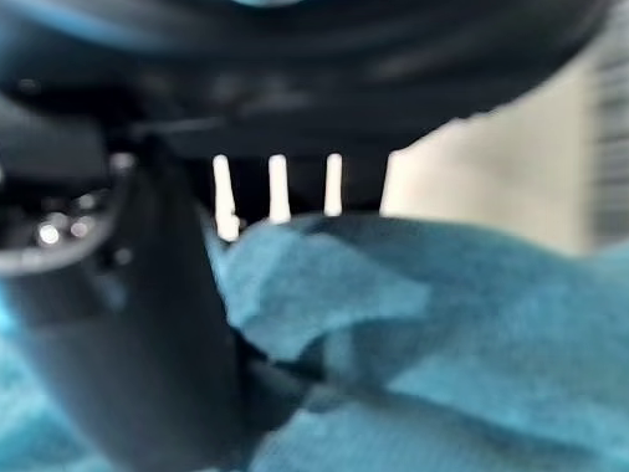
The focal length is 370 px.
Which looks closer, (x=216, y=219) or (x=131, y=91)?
(x=131, y=91)

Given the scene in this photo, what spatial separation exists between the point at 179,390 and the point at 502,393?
0.070 metres

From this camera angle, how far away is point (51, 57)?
0.045 meters

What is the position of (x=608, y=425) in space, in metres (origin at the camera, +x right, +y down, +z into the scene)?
(0.064, 0.041, 0.085)

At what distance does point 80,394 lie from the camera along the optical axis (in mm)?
60

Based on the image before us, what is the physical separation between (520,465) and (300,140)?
8.4cm

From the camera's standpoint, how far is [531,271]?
0.098 metres

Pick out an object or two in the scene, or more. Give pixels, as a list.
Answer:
- cloth [486,353]

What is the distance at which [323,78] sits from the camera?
5.1 centimetres

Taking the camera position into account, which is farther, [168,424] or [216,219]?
[216,219]

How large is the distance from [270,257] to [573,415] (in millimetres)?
80

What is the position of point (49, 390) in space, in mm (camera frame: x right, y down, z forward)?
(-44, 26, 61)

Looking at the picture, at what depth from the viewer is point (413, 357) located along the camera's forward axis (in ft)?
0.297

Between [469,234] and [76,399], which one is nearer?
[76,399]

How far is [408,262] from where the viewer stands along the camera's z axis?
0.330ft

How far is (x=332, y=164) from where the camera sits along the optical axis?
10.5cm

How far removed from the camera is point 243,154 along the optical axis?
0.066 m
